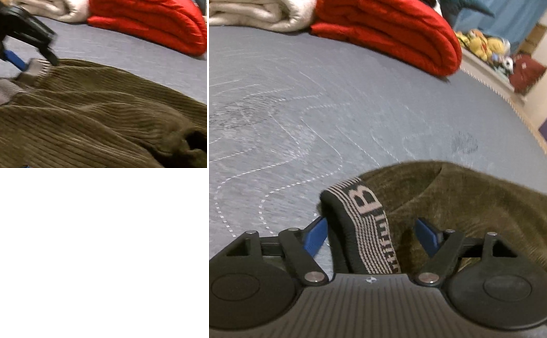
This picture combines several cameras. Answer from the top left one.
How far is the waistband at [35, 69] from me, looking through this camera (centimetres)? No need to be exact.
38 centimetres
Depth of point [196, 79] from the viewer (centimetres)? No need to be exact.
60 centimetres
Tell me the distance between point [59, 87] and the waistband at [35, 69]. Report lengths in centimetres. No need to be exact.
7 centimetres
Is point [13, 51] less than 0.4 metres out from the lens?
Nope
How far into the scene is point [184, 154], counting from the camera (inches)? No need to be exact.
8 inches
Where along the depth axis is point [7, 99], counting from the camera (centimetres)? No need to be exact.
27 centimetres
